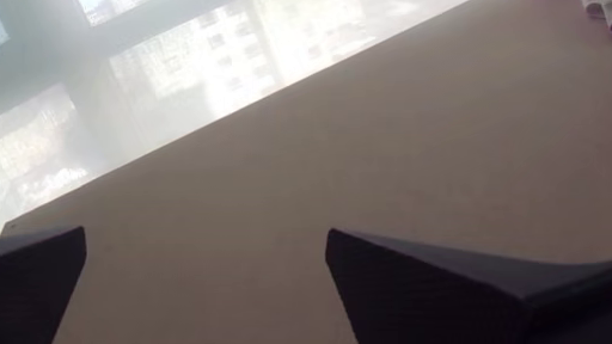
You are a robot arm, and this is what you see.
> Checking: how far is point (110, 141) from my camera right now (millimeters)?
It's 632 mm away.
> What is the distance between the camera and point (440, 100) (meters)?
Depth: 0.392 m.
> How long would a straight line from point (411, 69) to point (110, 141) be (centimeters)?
Roughly 48.6 cm.
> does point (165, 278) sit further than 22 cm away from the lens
Yes
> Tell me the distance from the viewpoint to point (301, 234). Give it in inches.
The depth is 11.5 in.
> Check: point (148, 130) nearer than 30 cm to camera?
No
